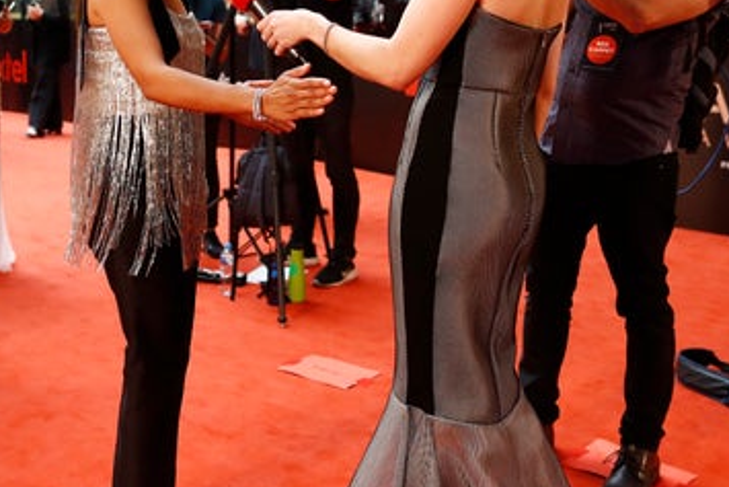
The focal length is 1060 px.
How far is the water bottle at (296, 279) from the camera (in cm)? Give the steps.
Opposite edges: (296, 249), (296, 304)
True size ≈ 24.0 cm
Size in the image = 304 - 249 = 55 px
Depth = focal length × true size / size in the image = 1060 × 24.0 / 55 = 462.5 cm
